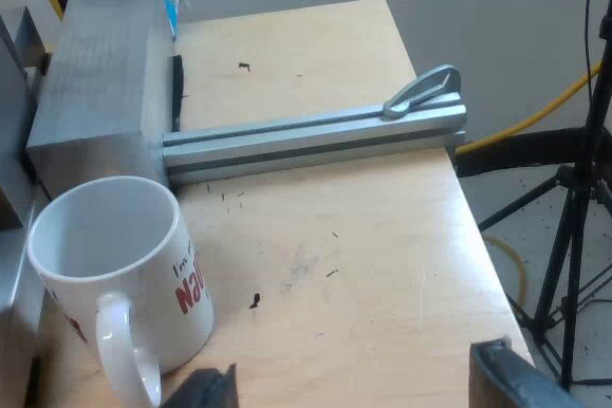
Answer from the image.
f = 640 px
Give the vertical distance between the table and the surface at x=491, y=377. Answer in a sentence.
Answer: Measured up from the table, the surface at x=491, y=377 is at 239 millimetres.
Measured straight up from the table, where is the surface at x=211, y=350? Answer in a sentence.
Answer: Measured up from the table, the surface at x=211, y=350 is at 0 millimetres.
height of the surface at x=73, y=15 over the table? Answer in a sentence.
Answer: Relative to the table, the height of the surface at x=73, y=15 is 77 millimetres.
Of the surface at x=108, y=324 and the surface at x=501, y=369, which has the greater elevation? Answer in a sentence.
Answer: The one that's higher is the surface at x=501, y=369.
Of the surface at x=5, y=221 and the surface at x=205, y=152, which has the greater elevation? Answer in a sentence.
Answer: The one that's higher is the surface at x=5, y=221.
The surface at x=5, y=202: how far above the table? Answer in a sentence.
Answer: Measured up from the table, the surface at x=5, y=202 is at 72 millimetres.
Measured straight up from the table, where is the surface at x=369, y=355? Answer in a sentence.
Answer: The surface at x=369, y=355 is 0 millimetres above the table.
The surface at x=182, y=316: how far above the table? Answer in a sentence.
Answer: Measured up from the table, the surface at x=182, y=316 is at 41 millimetres.
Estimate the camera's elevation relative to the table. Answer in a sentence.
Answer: The camera is 335 millimetres above the table.
